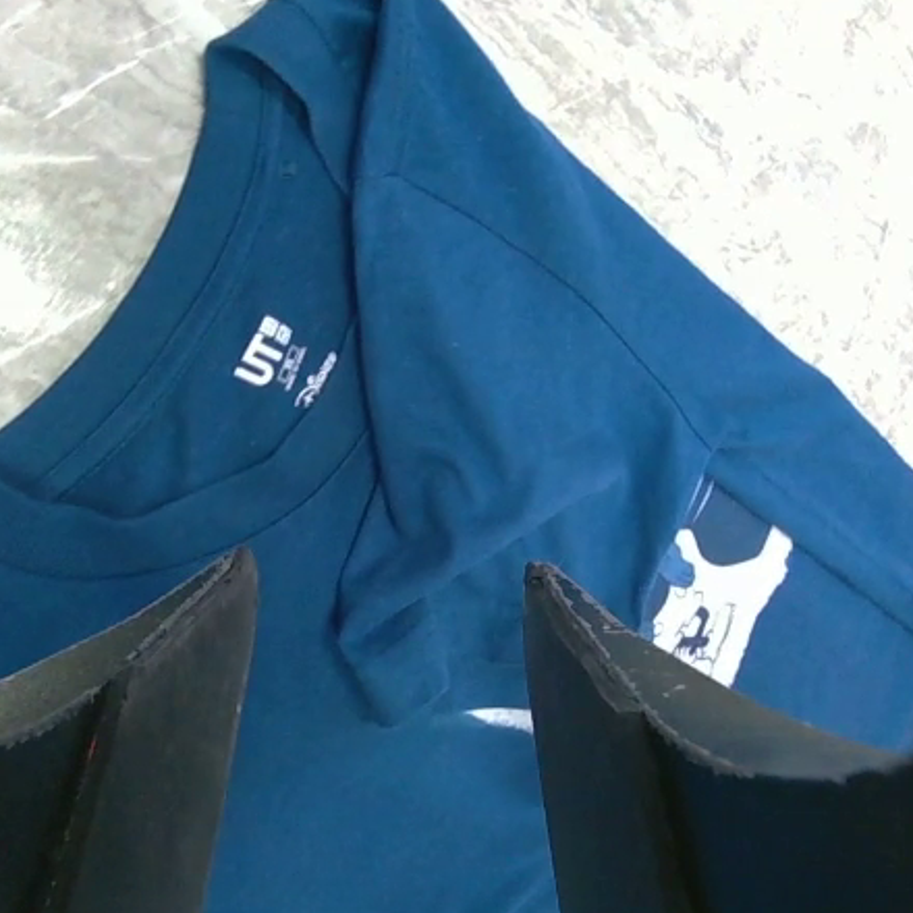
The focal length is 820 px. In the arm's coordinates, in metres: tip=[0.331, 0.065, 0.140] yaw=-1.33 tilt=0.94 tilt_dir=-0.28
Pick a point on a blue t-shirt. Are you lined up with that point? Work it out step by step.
Blue t-shirt: pixel (403, 362)
Going straight down, the gripper lands at: (178, 498)
Gap right in the image ≈ 0.075 m
Gap up in the image ≈ 0.044 m
Image right, in the arm's axes = (cos(yaw), sin(yaw)) = (cos(-1.33), sin(-1.33)) = (0.238, -0.971)
Image up, in the arm's axes = (-sin(yaw), cos(yaw)) = (0.971, 0.238)
Move = gap right * image right + gap up * image up = 0.075 * (0.238, -0.971) + 0.044 * (0.971, 0.238) = (0.061, -0.062) m
Goal = tip + move = (0.331, 0.065) + (0.061, -0.062) = (0.392, 0.003) m
Distance to move = sqrt(0.061^2 + (-0.062)^2) = 0.087 m
Lined up (within 0.02 m)? 0.087 >= 0.02, so no
